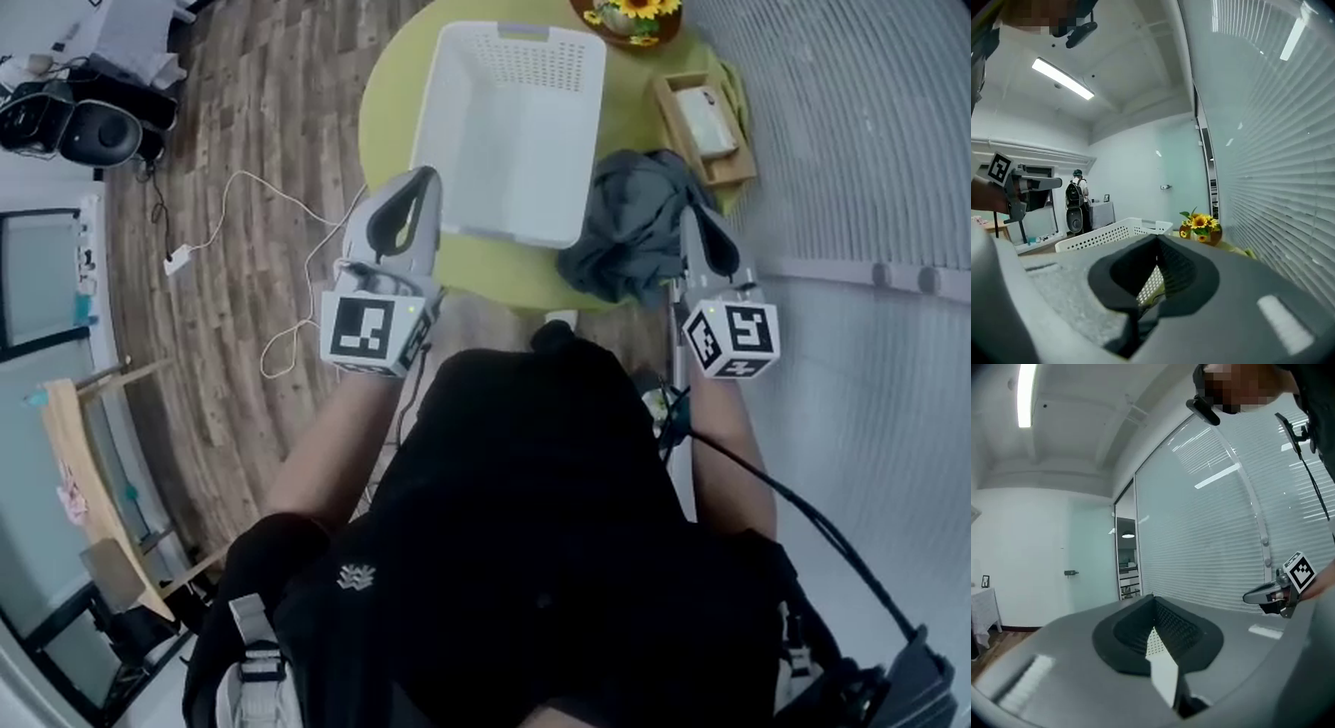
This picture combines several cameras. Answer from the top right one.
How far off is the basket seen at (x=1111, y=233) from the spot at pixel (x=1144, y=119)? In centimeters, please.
Around 270.7cm, point to point.
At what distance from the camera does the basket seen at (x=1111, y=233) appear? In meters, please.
The basket seen at (x=1111, y=233) sits about 0.451m away.
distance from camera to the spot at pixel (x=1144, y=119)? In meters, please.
It's about 2.473m away.
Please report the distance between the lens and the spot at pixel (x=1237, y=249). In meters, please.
About 0.415m from the camera.
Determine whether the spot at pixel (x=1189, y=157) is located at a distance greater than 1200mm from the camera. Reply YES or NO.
YES
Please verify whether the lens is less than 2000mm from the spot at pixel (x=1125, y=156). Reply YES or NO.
NO
